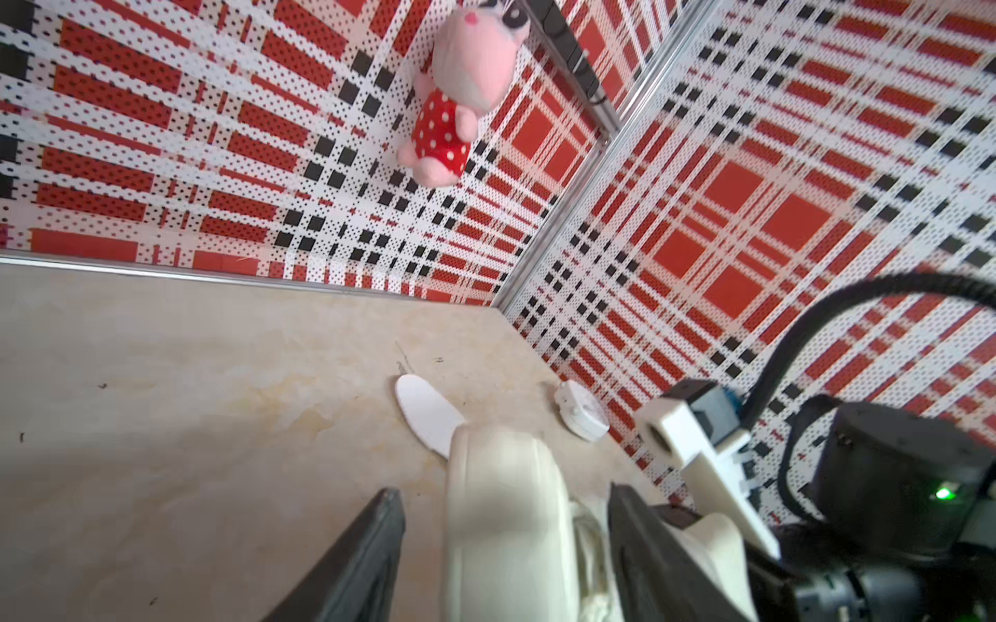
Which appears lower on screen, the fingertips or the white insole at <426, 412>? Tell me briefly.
The fingertips are lower in the picture.
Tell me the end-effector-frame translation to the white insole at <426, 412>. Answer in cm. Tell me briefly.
You'd move 9.2 centimetres left, 20.8 centimetres down and 26.0 centimetres forward.
